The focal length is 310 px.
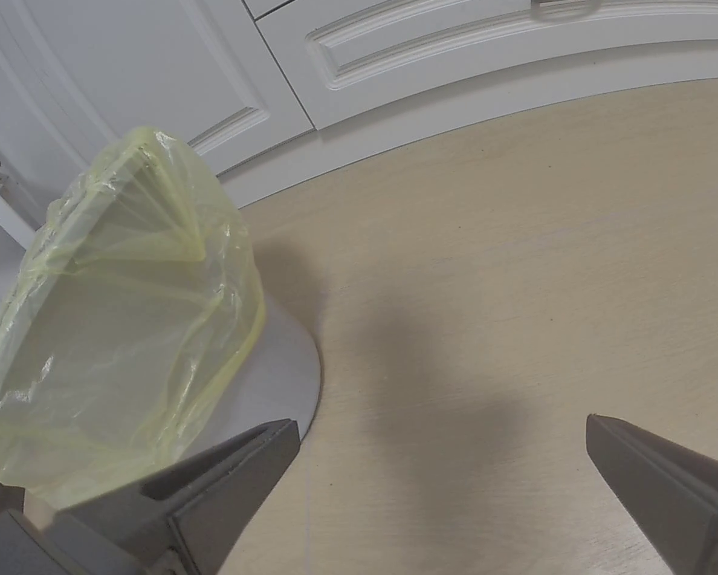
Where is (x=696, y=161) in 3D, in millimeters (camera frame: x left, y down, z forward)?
(-387, -148, 212)

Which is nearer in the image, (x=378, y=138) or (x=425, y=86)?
(x=425, y=86)

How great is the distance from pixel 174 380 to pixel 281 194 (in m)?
0.459

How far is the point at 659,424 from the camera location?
0.471ft

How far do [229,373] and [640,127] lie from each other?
0.529 metres

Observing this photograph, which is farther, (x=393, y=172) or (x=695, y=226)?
(x=393, y=172)

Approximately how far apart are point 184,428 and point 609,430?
0.670 feet

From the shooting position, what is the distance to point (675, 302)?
17.3cm

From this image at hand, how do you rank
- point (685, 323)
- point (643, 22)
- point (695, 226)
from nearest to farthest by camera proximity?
point (685, 323)
point (695, 226)
point (643, 22)

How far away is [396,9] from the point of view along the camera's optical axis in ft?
0.996

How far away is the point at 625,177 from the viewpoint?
0.254m

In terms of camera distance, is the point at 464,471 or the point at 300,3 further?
the point at 300,3

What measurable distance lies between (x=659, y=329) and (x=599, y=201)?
0.154 metres

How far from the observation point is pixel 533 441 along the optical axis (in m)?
0.188

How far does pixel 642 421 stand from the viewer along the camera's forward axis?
152 mm

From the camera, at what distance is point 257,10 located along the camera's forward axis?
31.5 cm

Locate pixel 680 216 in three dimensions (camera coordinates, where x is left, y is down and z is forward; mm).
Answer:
(-311, -68, 200)

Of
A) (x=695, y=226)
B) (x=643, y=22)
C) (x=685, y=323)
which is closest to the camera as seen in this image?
(x=685, y=323)

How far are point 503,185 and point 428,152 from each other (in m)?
0.152

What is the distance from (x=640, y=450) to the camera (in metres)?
0.051

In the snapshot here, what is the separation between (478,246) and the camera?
303 millimetres

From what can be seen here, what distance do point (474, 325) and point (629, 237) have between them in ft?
0.575

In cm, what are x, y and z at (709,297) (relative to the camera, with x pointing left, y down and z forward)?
(-28.3, 1.4, 15.6)
